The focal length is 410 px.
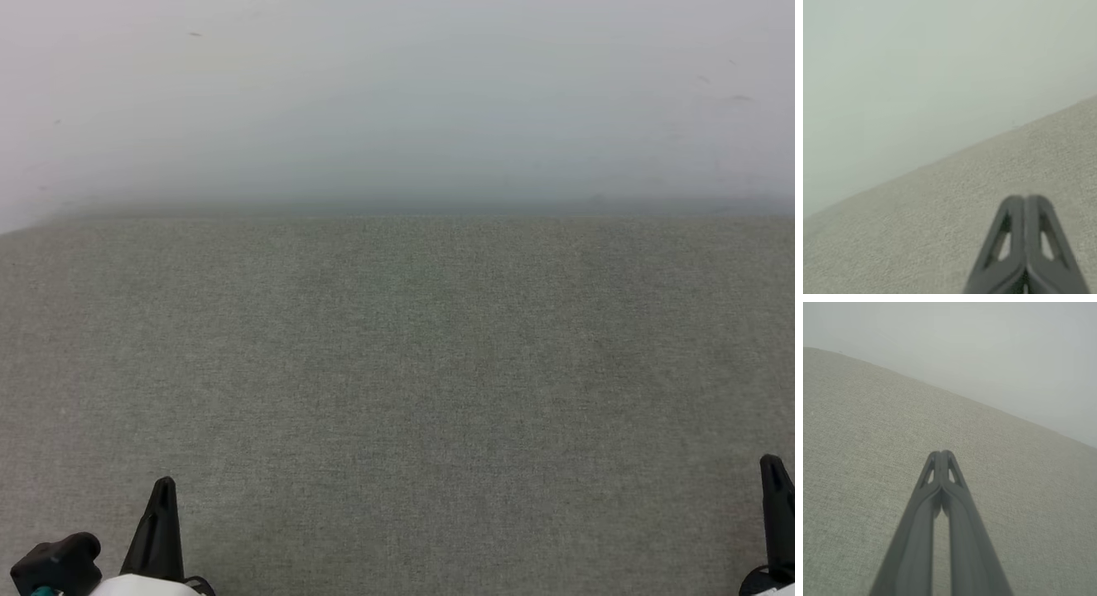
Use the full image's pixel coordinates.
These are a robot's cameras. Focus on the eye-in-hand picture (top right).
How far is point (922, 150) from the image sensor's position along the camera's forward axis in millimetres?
729

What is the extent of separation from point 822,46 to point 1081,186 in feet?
1.690

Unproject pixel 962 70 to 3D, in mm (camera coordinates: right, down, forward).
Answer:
(21, -118, 650)

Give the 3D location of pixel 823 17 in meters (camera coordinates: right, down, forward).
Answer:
(-0.184, -0.190, 0.662)

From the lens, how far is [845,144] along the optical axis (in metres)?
0.756

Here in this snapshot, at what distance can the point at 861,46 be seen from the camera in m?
0.669

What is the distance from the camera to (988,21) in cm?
60.7

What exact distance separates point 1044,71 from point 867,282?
415 millimetres

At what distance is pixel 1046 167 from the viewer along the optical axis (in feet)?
1.160

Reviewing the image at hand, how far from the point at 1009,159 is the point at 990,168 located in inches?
0.84

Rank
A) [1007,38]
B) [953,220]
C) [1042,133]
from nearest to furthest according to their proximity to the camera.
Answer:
[953,220] < [1042,133] < [1007,38]

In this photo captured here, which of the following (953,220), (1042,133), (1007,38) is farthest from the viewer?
(1007,38)

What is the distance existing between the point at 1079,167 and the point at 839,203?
0.384m

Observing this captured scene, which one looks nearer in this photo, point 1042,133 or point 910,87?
point 1042,133

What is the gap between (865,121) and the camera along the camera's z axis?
0.727 metres

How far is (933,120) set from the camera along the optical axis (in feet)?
2.294

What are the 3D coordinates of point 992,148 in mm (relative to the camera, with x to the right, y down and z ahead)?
(48, 1, 463)

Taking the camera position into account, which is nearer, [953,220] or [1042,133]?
[953,220]

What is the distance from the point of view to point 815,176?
0.804 meters

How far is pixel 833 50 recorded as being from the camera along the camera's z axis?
68.2cm

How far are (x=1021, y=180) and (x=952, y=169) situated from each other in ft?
0.419

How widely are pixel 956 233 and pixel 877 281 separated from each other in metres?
0.076

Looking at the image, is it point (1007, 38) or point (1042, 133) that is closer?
point (1042, 133)
